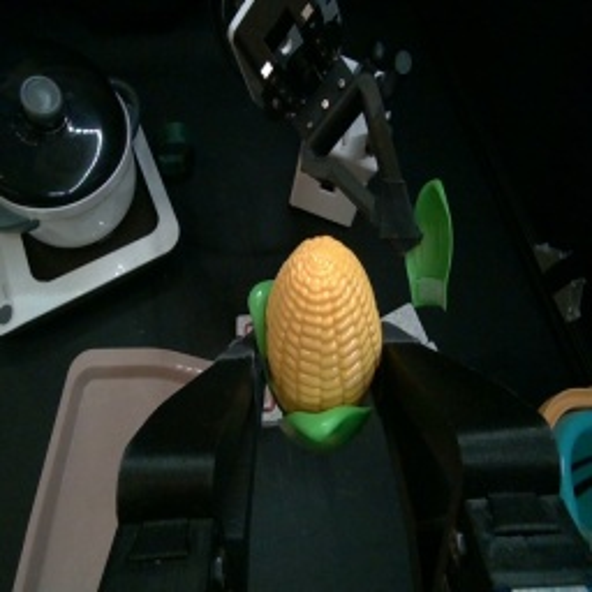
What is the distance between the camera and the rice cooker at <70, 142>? 28.4 centimetres.
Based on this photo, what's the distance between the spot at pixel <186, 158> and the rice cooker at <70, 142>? 14.3 centimetres.
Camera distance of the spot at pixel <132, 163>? 32.7 centimetres.
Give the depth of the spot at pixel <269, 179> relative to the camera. 44.7 centimetres.
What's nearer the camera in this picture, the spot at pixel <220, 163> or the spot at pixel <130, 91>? The spot at pixel <130, 91>.
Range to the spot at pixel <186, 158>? 41.4 centimetres.
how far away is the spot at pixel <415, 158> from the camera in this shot 50.6 centimetres.
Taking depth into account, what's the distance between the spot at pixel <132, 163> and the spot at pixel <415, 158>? 36.6 centimetres.
